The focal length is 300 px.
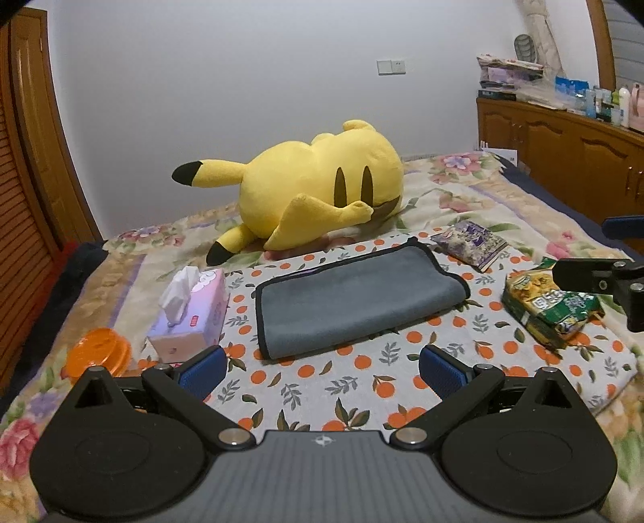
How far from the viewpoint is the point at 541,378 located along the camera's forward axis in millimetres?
76

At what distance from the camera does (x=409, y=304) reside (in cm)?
40.5

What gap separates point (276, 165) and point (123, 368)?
510 mm

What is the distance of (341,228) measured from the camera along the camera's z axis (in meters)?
0.638

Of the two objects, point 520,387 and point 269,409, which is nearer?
point 520,387

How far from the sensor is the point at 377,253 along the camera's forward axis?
559mm

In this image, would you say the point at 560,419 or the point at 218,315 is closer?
the point at 560,419

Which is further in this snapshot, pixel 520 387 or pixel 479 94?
pixel 479 94

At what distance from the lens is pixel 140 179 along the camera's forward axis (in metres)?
1.487

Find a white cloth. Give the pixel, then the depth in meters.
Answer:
[453, 334], 0.373 meters

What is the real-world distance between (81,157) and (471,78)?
2.555 m

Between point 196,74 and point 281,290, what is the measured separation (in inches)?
58.91

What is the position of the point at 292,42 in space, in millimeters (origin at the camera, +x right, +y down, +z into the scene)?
(-179, -1284, 1250)

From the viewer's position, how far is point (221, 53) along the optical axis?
1.206 m

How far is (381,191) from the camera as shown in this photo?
25.34 inches

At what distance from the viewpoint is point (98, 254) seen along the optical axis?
0.718 m

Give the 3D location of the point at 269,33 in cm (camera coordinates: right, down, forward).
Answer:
(-29.9, -132.9, 119.5)

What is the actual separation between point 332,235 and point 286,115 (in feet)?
3.823
